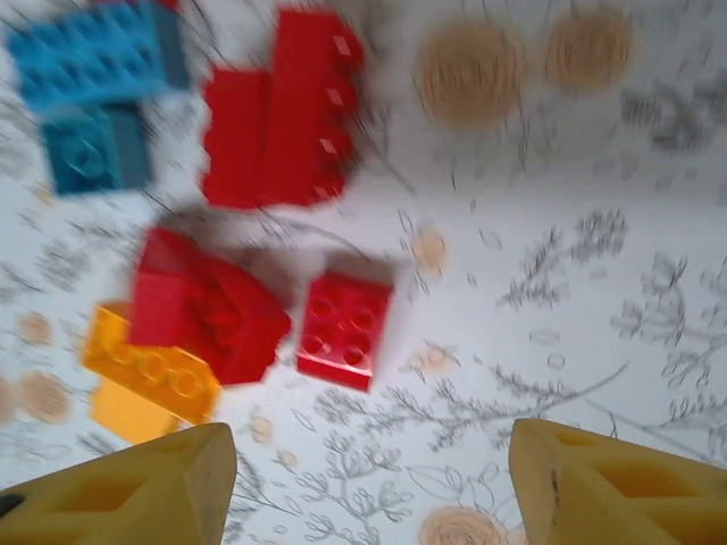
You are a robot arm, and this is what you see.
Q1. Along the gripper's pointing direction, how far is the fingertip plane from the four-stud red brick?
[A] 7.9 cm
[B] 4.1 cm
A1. A

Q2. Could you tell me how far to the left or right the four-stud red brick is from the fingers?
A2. 0.9 cm to the left

